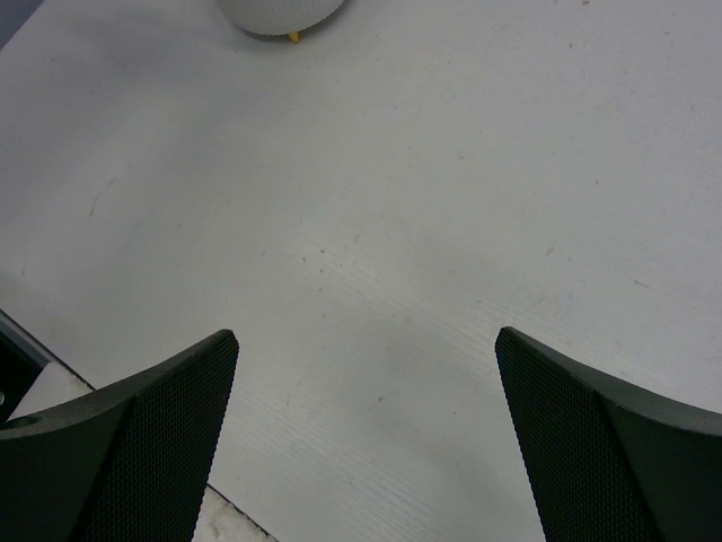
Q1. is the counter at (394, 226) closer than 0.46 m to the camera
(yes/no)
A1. Yes.

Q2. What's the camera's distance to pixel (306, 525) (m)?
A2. 0.292 m.

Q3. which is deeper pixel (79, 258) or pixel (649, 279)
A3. Pixel (79, 258).

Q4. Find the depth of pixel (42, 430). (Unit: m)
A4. 0.071 m.

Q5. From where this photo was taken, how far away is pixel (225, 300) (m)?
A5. 0.355 m.

